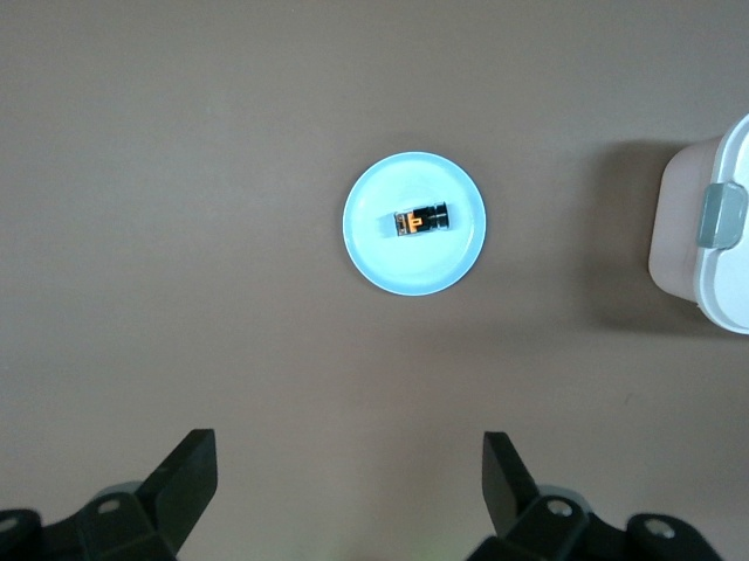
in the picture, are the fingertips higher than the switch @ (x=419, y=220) No.
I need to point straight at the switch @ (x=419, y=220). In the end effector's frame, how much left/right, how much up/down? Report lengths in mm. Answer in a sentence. It's 62mm right and 108mm up in the gripper's frame.
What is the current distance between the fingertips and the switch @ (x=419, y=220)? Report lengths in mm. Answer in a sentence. It measures 435mm.
